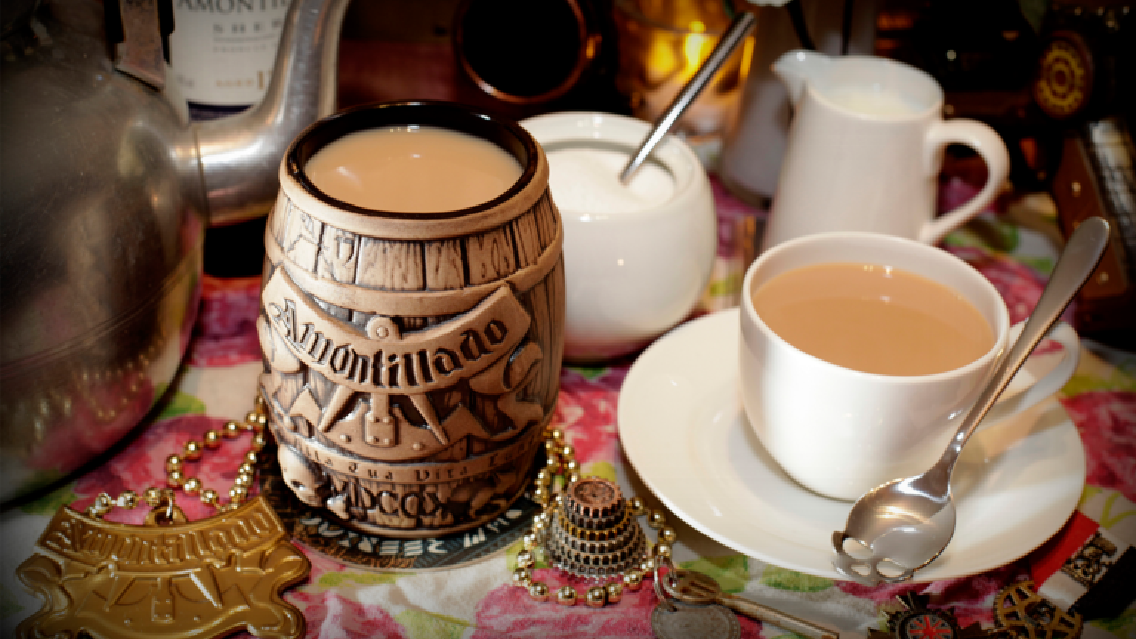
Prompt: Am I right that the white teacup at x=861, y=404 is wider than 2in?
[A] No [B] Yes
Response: B

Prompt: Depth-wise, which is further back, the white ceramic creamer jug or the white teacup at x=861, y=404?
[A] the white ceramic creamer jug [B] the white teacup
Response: A

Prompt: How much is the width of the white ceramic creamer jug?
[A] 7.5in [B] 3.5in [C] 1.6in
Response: B

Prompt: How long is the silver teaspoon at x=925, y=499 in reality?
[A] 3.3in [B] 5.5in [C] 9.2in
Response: B

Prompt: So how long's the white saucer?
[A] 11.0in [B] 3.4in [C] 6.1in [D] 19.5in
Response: C

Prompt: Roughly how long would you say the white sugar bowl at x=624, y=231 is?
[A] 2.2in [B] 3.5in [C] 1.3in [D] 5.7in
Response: B

